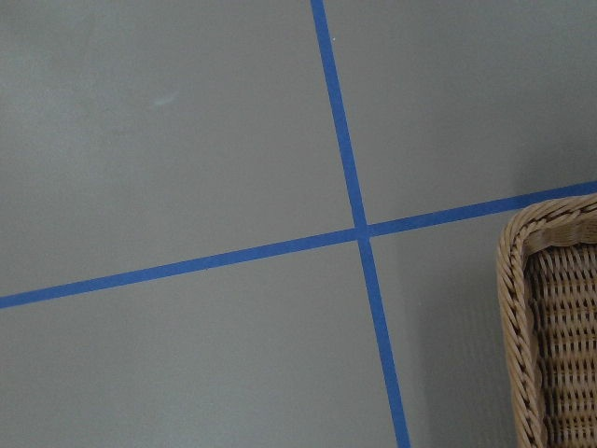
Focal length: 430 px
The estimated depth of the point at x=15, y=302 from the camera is 39.3 cm.
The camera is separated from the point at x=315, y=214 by 36.2 cm.
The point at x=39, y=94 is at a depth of 39.3 cm.
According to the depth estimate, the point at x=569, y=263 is 32.1 cm from the camera.
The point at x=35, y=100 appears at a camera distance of 39.3 cm.
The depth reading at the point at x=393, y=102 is 35.6 cm.
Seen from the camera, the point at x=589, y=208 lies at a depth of 27.4 cm.
